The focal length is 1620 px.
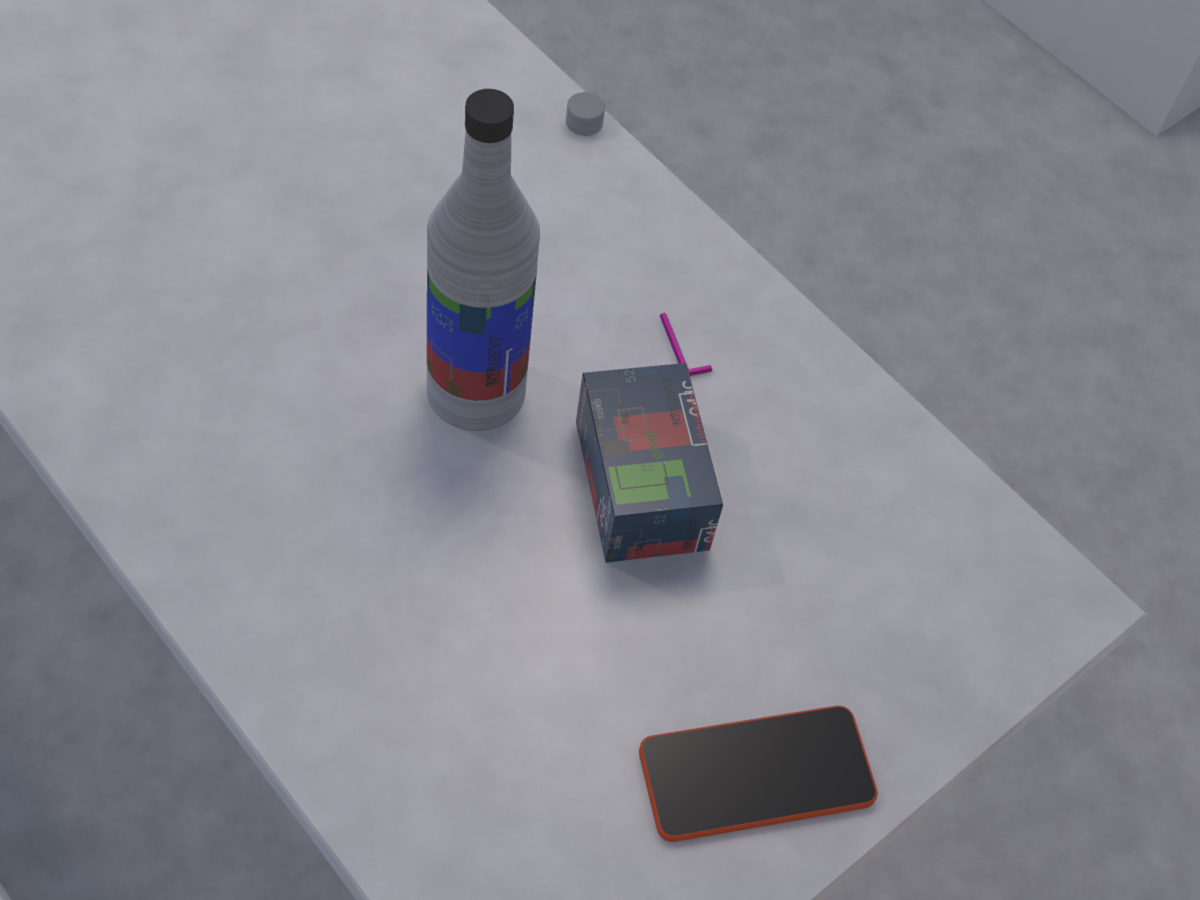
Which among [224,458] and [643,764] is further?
[224,458]

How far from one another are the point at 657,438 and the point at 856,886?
0.90 meters

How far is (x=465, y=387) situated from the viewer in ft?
3.87

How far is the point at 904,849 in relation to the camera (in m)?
1.89

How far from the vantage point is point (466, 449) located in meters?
1.22

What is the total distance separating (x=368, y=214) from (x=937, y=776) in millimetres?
633

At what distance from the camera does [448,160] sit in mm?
1374

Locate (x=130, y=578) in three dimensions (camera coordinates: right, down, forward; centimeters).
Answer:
(-32.7, 9.0, 113.2)

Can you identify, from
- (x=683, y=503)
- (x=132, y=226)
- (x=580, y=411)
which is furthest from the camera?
(x=132, y=226)

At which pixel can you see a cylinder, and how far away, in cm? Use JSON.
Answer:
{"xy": [585, 113], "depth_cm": 139.0}

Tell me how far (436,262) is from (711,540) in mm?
283

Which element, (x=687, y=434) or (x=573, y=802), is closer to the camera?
(x=573, y=802)

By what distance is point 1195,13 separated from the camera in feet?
7.88

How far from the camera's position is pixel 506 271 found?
3.527ft

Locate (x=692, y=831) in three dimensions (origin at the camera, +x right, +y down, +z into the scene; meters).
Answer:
(0.060, 0.249, 1.059)

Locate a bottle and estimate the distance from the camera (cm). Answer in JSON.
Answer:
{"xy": [481, 278], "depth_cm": 107.5}

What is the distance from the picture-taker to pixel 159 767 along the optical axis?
6.109 ft

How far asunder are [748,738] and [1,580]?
1.21 metres

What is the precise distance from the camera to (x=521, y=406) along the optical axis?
48.80 inches
